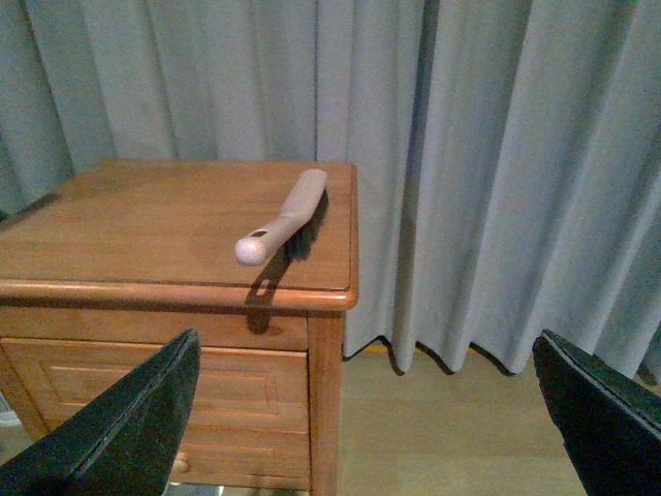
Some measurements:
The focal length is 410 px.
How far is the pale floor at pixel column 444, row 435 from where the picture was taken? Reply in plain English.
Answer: 89.1 cm, roughly.
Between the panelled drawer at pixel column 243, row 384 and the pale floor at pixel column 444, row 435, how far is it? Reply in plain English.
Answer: roughly 56.9 cm
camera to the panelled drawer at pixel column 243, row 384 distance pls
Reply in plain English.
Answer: 51.4 cm, roughly.
